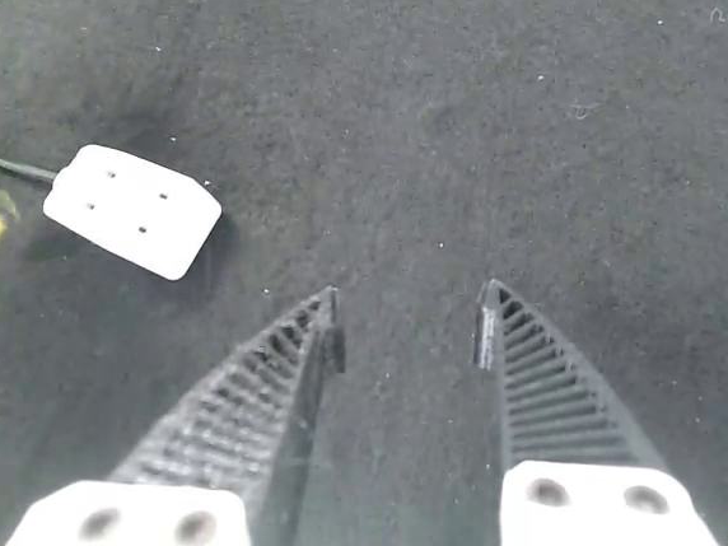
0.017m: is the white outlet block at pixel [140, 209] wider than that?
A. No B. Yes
B. Yes
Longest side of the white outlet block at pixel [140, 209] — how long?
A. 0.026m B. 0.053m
B. 0.053m
